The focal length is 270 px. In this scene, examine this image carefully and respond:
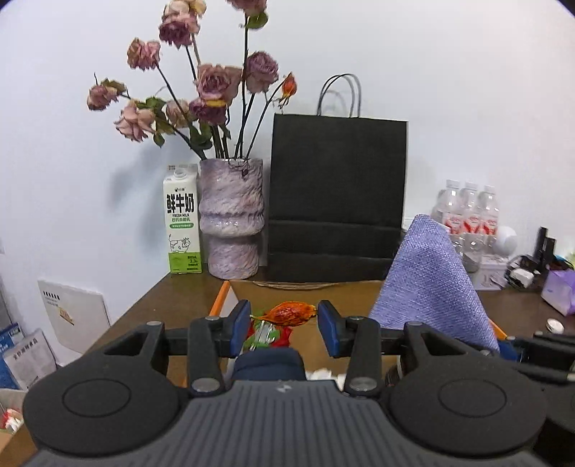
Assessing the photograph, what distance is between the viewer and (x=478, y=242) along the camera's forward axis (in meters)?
0.533

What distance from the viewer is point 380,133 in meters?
0.443

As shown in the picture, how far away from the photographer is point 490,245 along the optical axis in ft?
1.765

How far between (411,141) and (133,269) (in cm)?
81.6

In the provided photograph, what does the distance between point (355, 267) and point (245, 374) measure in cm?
35.2

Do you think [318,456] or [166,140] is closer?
[318,456]

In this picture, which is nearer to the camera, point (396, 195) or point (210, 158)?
point (396, 195)

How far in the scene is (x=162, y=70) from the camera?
53.1 centimetres

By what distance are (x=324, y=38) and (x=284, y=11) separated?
125 mm

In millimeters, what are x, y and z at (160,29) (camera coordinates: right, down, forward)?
(-185, -312, 272)

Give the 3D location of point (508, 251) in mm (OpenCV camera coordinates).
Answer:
(584, 30, 522)

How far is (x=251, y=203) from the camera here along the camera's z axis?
505 mm

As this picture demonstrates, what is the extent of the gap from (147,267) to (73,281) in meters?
0.387

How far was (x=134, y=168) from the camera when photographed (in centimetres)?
61.4

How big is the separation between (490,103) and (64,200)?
4.266 ft

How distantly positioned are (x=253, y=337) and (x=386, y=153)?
0.383 m

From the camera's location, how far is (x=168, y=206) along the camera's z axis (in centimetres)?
52.1

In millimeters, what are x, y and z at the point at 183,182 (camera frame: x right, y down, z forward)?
(-209, -119, 515)

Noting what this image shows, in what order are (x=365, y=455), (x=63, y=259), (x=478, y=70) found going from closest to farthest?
(x=365, y=455)
(x=478, y=70)
(x=63, y=259)

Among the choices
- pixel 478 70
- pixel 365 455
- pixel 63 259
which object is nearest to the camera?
pixel 365 455

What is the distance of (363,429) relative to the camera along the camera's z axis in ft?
0.140

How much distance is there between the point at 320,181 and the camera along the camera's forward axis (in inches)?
19.06

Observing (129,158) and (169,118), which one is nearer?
(169,118)
